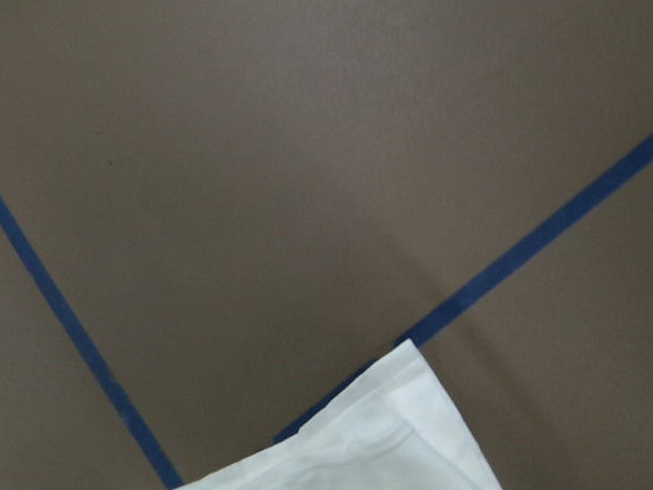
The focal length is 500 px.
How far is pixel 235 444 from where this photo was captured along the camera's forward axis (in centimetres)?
26.1

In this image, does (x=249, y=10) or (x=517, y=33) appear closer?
(x=517, y=33)

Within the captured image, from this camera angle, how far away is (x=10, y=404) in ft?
0.950

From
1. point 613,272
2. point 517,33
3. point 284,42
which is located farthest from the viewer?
point 284,42

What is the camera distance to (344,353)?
0.255 meters

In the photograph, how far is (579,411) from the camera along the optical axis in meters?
0.234

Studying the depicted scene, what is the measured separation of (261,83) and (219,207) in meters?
0.076

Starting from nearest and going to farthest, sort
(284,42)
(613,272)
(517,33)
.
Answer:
(613,272) < (517,33) < (284,42)

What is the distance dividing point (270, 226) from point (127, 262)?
0.287 feet

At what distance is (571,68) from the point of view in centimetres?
25.4

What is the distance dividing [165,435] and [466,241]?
0.621 ft

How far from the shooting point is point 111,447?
27.4 cm

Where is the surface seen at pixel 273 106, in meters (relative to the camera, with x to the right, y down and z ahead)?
(-0.030, -0.079, 0.282)

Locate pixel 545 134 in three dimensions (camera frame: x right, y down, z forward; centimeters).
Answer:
(11.1, -5.6, 25.3)

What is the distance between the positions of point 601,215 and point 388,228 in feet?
0.339

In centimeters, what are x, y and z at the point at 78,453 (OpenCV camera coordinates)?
(-13.8, 11.6, 27.8)

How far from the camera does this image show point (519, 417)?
0.781ft

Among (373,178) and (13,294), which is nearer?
(373,178)

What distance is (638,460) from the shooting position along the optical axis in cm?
22.7

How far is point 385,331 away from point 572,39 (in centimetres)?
17.8

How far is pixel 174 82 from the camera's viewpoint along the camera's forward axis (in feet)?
0.972

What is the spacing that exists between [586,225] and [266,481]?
0.204m
